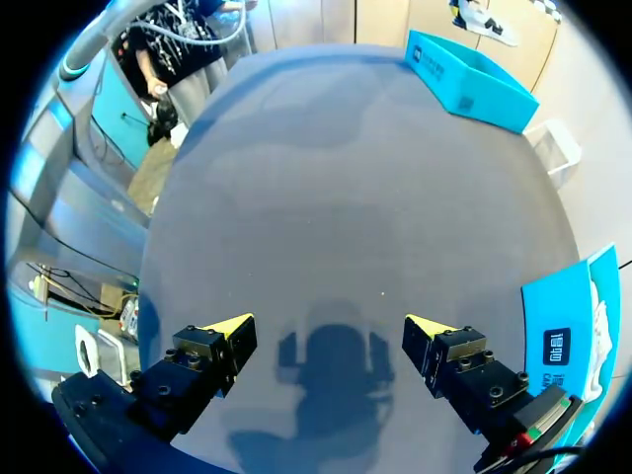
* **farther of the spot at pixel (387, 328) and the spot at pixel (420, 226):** the spot at pixel (420, 226)
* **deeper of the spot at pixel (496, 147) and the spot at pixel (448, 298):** the spot at pixel (496, 147)
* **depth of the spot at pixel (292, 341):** 222 mm
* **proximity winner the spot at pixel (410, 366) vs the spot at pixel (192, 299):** the spot at pixel (410, 366)
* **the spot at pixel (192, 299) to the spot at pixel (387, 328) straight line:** 264 mm
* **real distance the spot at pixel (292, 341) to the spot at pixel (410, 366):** 145 mm
